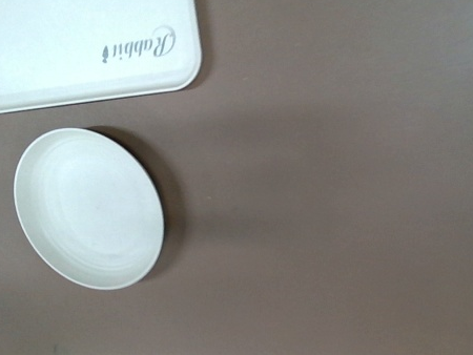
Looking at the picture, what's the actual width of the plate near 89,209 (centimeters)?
19.7cm.
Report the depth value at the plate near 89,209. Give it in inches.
19.6in.
